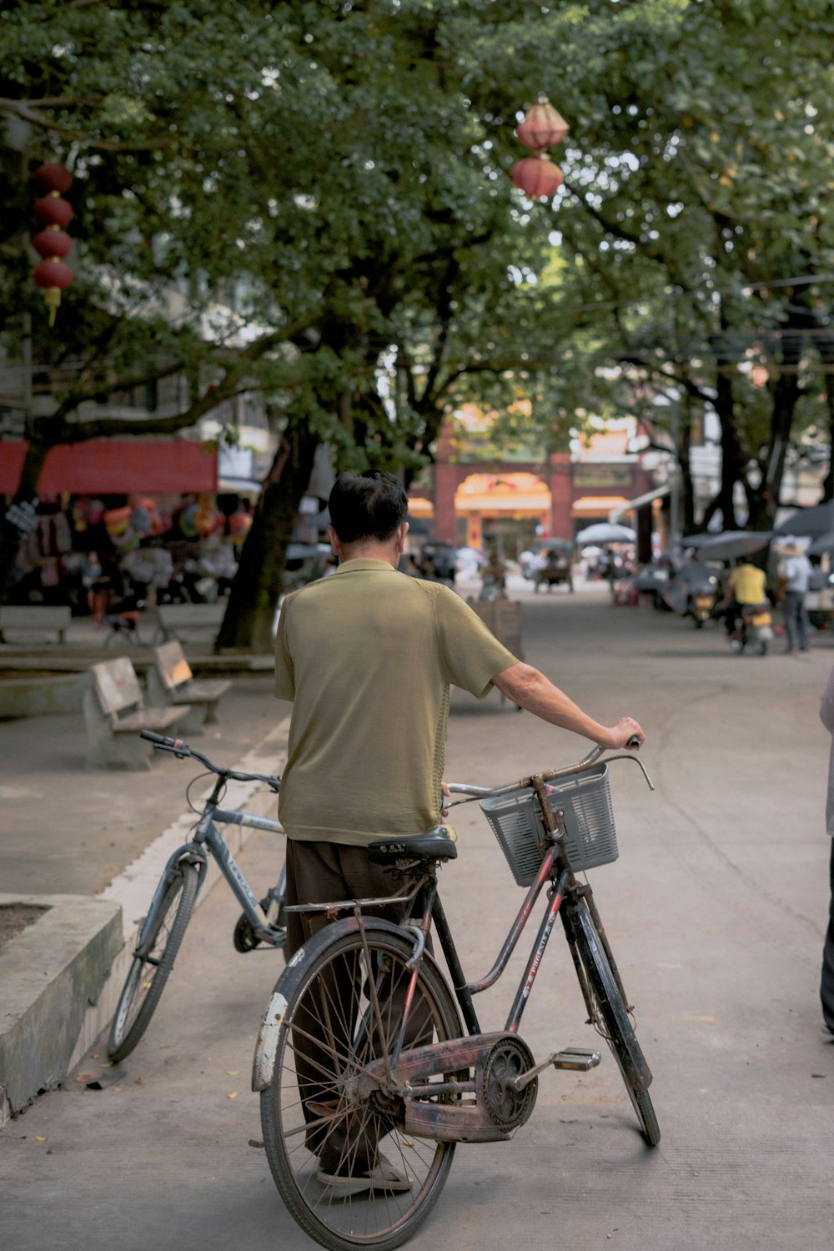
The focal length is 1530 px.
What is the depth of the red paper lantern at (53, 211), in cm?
1221.9
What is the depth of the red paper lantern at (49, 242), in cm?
1221.9
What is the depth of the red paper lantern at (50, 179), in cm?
1225.0
